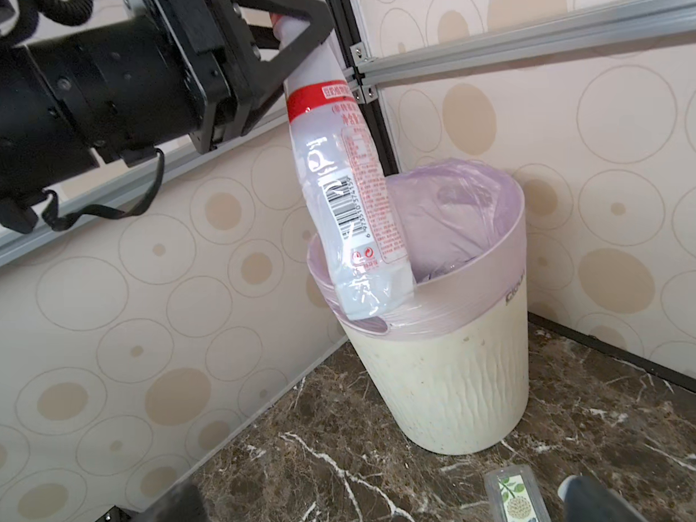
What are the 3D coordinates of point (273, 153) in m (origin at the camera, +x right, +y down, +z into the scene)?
(-0.125, -0.173, 0.681)

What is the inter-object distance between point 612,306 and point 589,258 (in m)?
0.082

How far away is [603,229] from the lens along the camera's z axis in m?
0.489

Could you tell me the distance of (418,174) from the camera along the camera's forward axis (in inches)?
21.28

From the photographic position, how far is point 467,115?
58.3 centimetres

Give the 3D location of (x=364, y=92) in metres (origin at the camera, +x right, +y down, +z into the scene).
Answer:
(0.034, -0.291, 0.714)

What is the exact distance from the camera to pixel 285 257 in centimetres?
73.4

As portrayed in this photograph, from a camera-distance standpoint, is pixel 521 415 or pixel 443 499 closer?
pixel 443 499

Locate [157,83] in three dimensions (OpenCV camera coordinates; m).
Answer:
(-0.096, -0.084, 0.208)

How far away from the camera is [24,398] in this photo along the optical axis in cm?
56.9

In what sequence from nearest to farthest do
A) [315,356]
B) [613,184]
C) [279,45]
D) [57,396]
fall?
[279,45], [613,184], [57,396], [315,356]

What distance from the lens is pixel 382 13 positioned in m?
0.620

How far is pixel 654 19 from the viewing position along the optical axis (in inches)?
12.54

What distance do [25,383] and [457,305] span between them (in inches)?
23.98

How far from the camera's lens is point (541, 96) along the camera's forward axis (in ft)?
1.544

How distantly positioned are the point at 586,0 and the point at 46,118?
47.0cm

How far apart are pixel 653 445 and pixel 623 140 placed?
348 millimetres

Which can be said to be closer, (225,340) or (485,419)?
(485,419)

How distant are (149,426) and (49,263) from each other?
0.294 metres

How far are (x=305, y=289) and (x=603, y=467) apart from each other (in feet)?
1.844

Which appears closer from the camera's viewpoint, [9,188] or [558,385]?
[9,188]

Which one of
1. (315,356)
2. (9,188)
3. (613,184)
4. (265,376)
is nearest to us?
(9,188)

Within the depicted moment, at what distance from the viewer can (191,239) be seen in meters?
0.640
